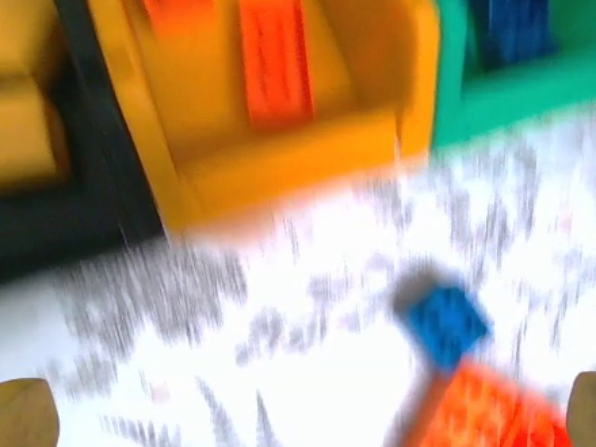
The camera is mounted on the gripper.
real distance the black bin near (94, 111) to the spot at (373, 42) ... 12.5cm
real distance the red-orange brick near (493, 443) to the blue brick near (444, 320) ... 5.8cm
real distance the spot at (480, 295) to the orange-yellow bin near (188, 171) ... 15.8cm
